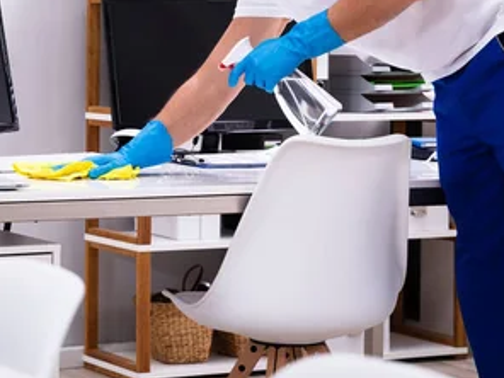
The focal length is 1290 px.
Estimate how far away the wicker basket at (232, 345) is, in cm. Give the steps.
Edge pixels: (213, 339), (246, 347)
True size: about 10.5 cm
Apparent size = sqrt((246 - 213)^2 + (347 - 339)^2) = 34 px
Depth = focal length * true size / apparent size = 1290 * 10.5 / 34 = 398.4 cm
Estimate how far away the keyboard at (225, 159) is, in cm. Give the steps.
Edge pixels: (175, 161), (273, 153)
True size: about 21.7 cm
Apparent size = sqrt((273 - 175)^2 + (161 - 153)^2) = 98 px
Depth = focal length * true size / apparent size = 1290 * 21.7 / 98 = 285.6 cm
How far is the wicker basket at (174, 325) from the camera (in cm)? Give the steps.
Edge pixels: (193, 264), (199, 363)
True size: about 29.1 cm
Apparent size = sqrt((199 - 193)^2 + (363 - 264)^2) = 99 px
Depth = focal length * true size / apparent size = 1290 * 29.1 / 99 = 379.2 cm
